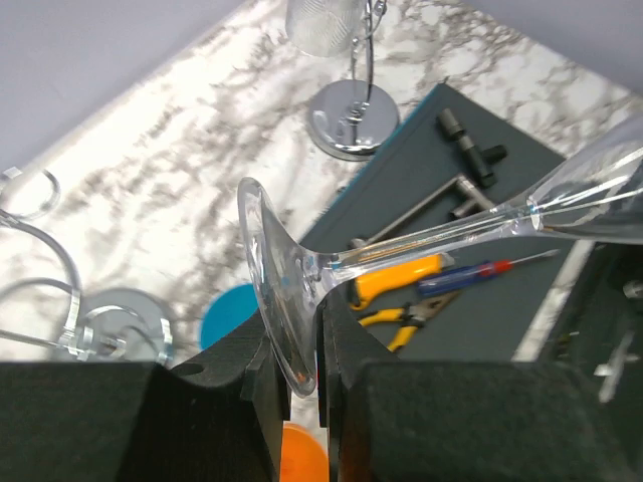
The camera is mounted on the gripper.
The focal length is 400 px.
Prompt: Camera-to-point at (x=276, y=74) range?
1. 143 centimetres
2. 309 centimetres
3. 66 centimetres
Response: 3

Prompt: In this picture, how far from the camera is the point at (x=3, y=277)?
1. 88 centimetres
2. 29 centimetres
3. 50 centimetres
4. 153 centimetres
Response: 3

Prompt: How far off is the point at (x=519, y=148) from whoever took this picture?
1. 210 centimetres
2. 57 centimetres
3. 88 centimetres
4. 136 centimetres
Response: 2

